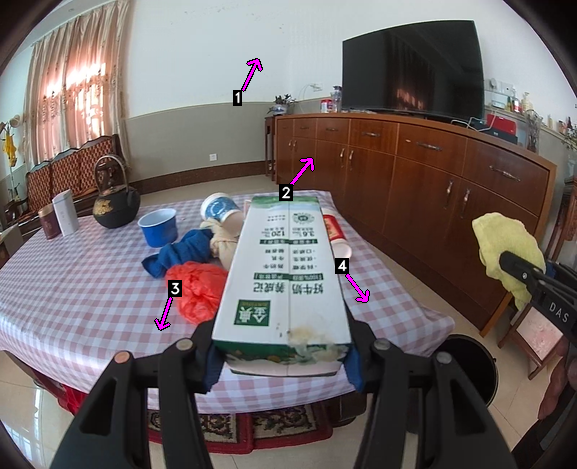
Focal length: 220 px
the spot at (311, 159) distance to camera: 1647 millimeters
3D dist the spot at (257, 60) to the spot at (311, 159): 1750 millimeters
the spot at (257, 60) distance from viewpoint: 2006 millimeters
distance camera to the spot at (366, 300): 257 millimeters
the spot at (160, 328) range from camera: 217 millimeters
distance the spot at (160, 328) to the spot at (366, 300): 253 millimeters
